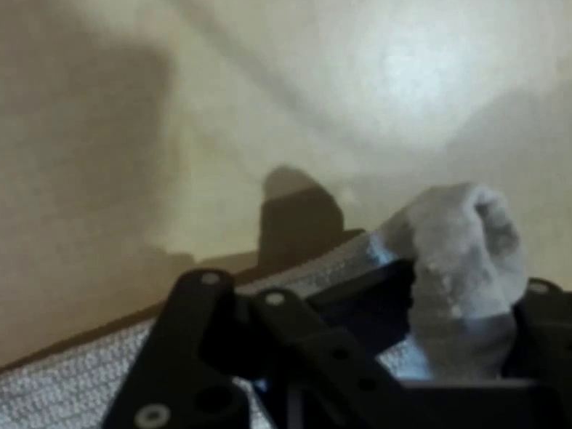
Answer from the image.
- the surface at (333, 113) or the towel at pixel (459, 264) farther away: The surface at (333, 113).
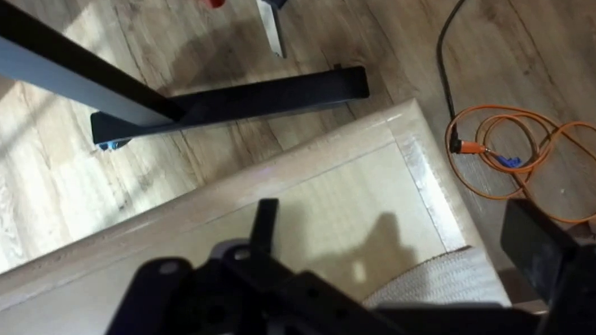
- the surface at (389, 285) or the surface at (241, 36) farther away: The surface at (241, 36).
